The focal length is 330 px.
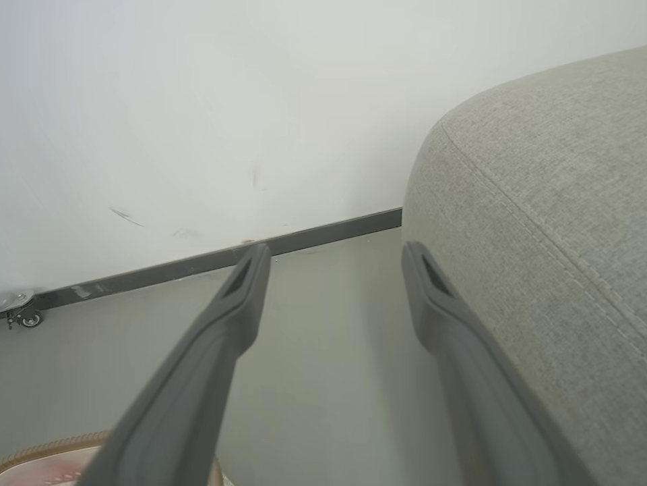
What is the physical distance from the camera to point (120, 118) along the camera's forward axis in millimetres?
537

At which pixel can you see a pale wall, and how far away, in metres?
(157,100), 0.528 metres

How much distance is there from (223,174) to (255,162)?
0.212 feet

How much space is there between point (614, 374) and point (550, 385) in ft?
0.10

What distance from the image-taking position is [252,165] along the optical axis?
23.84 inches

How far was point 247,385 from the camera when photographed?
51.5 cm

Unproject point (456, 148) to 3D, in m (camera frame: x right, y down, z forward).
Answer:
(0.103, -0.073, 0.264)

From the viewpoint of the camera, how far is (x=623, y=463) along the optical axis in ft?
0.39

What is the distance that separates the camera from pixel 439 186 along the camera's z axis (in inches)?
10.72

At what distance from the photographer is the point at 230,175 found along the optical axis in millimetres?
613

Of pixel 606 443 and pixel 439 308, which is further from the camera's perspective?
pixel 606 443

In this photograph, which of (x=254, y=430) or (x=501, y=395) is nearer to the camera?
(x=501, y=395)

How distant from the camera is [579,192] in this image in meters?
0.17

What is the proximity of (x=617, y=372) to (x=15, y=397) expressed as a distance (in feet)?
2.84

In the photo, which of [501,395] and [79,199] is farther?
[79,199]

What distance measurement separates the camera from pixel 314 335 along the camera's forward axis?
1.841 feet

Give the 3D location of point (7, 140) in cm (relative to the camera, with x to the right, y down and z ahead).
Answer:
(-52.7, -17.1, 53.8)

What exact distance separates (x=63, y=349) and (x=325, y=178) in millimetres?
637
